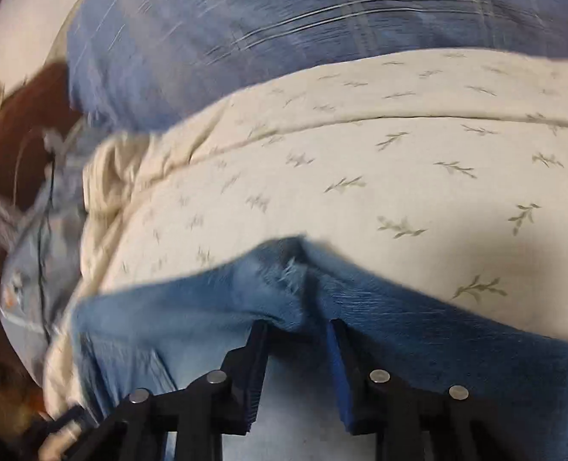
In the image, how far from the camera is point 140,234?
27.9 centimetres

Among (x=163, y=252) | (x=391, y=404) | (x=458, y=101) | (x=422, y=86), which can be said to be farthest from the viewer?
(x=163, y=252)

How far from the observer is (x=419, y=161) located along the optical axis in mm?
141

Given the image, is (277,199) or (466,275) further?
(277,199)

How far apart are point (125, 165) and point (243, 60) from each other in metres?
0.23

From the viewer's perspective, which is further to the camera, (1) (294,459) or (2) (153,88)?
(2) (153,88)

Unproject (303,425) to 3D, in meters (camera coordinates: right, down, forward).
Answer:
(0.007, 0.080, 0.086)

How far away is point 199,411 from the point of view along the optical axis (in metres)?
0.06

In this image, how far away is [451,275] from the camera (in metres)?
0.10

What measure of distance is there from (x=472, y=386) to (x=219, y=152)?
0.30 m

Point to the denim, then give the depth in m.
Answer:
(421, 332), 0.088 m

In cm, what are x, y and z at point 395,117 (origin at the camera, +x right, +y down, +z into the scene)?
(8.3, -8.8, 17.4)

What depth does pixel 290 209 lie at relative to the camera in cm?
17.2

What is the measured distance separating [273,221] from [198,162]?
178 mm

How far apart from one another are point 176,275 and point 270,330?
4.66 inches

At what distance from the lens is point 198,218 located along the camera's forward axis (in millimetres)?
227

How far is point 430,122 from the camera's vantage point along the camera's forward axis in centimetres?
15.4

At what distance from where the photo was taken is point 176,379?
0.12 m
